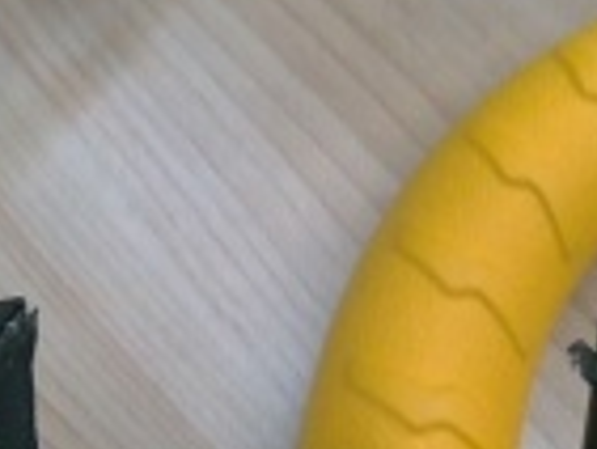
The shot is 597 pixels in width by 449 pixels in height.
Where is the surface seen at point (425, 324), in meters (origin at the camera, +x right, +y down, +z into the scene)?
(0.022, 0.018, 0.165)

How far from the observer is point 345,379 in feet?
0.539

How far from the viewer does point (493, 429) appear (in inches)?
6.30

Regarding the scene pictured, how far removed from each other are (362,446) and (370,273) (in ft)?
0.116

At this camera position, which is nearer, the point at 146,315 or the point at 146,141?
the point at 146,315

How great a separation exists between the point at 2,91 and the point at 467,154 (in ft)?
0.398

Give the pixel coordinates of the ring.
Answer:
(438,391)

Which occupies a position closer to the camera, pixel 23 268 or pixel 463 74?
pixel 23 268

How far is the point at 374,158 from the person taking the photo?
227 millimetres

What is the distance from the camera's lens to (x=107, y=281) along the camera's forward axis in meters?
0.210

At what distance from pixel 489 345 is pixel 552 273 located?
0.86 inches

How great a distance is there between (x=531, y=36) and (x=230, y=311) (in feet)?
0.353

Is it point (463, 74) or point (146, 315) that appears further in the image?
point (463, 74)

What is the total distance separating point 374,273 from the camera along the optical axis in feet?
0.575

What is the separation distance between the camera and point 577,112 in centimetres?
18.4

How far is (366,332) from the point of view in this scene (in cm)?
16.8

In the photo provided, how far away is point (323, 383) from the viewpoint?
0.168 m

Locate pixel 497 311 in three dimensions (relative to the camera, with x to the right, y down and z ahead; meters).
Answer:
(0.036, 0.016, 0.168)
